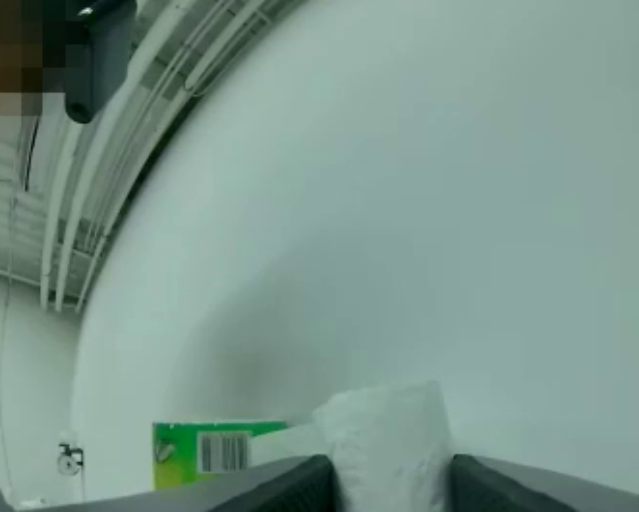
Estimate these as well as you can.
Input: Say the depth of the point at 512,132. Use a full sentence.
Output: The range from the camera to the point at 512,132 is 17.0 cm.
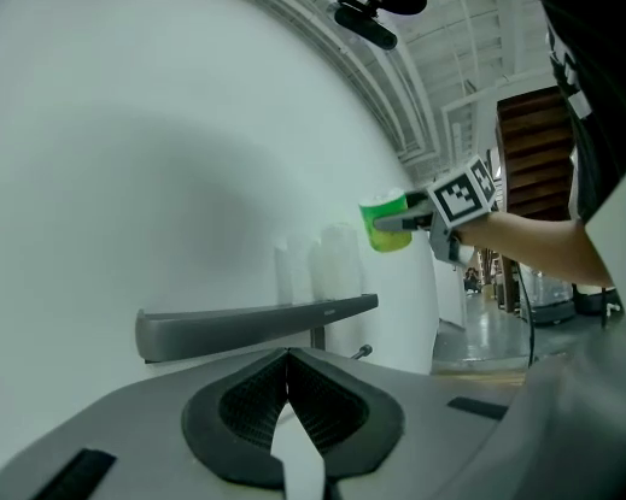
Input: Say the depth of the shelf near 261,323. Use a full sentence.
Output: The range from the camera to the shelf near 261,323 is 10.3 cm.
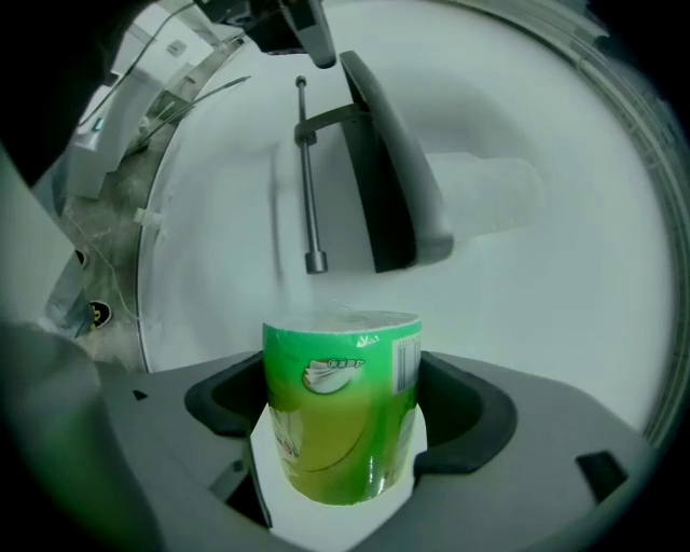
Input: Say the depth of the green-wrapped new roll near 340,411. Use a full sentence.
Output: The range from the camera to the green-wrapped new roll near 340,411 is 4.7 cm.
